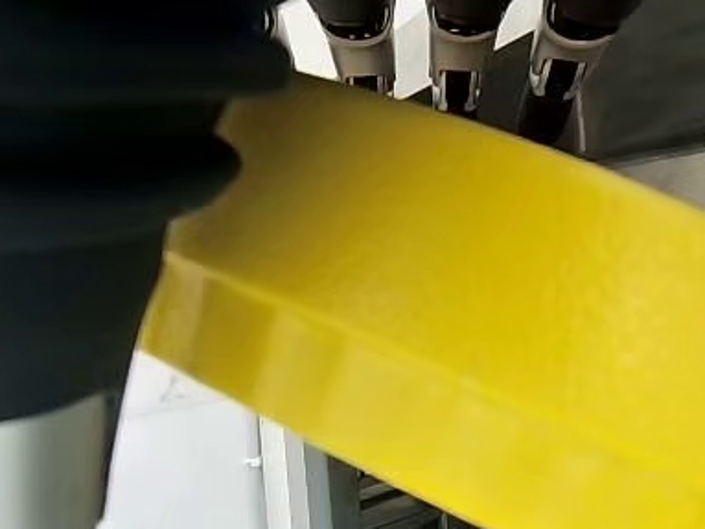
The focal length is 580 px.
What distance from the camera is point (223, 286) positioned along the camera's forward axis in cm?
8.2

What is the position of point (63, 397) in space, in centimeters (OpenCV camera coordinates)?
(-2.9, 1.3, 6.3)

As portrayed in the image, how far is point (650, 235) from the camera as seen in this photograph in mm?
62

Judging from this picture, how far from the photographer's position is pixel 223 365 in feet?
0.34

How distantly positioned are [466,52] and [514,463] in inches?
3.80

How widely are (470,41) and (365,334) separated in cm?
8.6

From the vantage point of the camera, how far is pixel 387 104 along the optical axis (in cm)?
7.3

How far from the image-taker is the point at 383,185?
7.0cm

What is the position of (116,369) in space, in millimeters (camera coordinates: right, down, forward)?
(-27, 12, 70)

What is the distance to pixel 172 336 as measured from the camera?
0.332 ft

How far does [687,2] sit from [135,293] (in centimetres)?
13.3

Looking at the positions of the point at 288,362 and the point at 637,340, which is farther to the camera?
the point at 288,362

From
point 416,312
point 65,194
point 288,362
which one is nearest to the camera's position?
point 65,194

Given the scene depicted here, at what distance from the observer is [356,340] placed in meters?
0.07

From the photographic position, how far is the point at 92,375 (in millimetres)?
65

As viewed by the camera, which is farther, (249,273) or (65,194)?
(249,273)

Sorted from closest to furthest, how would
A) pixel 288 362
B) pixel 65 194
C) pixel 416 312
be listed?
pixel 65 194
pixel 416 312
pixel 288 362

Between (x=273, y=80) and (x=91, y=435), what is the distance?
0.147ft

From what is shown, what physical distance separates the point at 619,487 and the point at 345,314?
3.7cm

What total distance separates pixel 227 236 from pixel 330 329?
0.059 ft

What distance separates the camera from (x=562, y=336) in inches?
2.43

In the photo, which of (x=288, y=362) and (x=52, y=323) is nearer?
(x=52, y=323)

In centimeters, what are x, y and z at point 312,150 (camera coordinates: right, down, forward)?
(-0.5, -1.5, 7.4)
